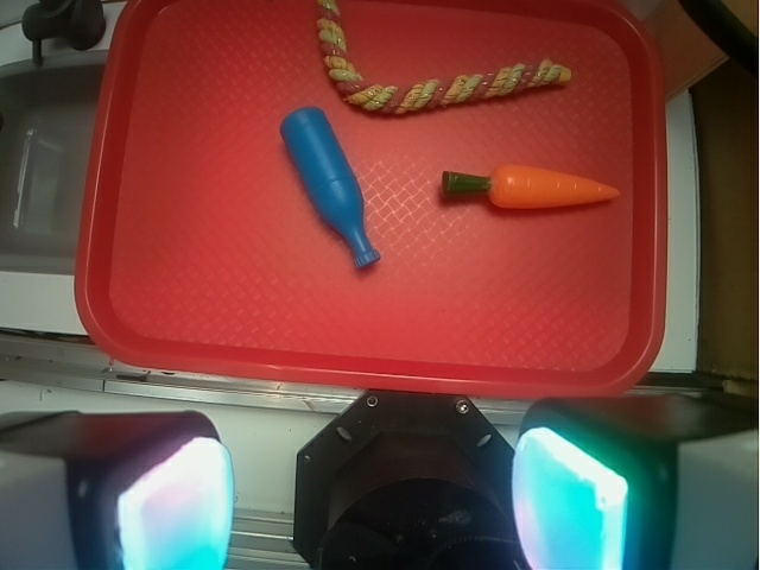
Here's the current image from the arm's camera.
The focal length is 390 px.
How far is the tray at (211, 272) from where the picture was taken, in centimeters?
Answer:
around 27.9 centimeters
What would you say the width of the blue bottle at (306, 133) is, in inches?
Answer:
around 1.3 inches
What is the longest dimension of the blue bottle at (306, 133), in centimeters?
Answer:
around 10.8 centimeters
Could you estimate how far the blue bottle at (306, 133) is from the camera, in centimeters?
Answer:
around 24.8 centimeters
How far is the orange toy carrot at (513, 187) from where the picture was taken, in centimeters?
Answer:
around 25.9 centimeters
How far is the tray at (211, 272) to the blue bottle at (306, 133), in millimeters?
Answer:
around 118 millimeters
